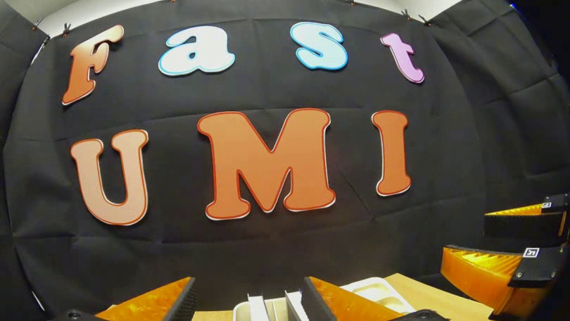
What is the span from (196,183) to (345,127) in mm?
474

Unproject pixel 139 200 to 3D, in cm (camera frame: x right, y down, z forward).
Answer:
(-41.5, 12.7, 54.0)

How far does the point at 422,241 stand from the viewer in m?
0.73

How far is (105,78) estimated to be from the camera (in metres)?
0.52

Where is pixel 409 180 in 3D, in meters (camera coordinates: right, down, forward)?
(0.446, 0.070, 0.712)

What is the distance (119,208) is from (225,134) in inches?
16.28

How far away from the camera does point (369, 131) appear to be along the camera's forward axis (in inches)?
27.25

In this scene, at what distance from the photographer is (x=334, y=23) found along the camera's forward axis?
2.310ft

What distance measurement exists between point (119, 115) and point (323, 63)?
0.67m

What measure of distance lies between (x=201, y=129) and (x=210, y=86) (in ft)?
0.48

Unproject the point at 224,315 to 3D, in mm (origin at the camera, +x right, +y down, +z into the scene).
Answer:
(-176, 584, 558)

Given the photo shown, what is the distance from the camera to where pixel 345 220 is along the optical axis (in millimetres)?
670

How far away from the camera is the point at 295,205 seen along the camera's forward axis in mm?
633

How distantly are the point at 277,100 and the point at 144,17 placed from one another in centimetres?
64.4

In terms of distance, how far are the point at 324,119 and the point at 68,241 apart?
38.67 inches

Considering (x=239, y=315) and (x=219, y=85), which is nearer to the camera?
(x=239, y=315)

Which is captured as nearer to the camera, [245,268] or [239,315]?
[239,315]

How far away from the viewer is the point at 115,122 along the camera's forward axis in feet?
1.73

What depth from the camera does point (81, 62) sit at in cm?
49.4

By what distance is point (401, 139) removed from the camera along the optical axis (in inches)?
28.14
